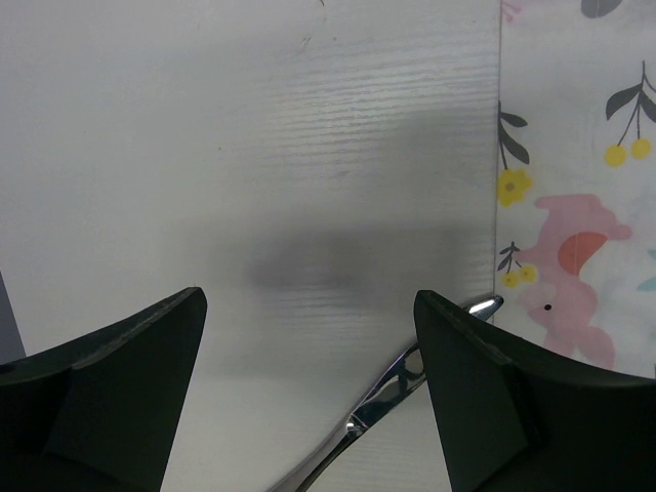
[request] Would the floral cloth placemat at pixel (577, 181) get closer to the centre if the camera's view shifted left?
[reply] no
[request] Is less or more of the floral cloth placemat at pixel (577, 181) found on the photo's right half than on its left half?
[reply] more
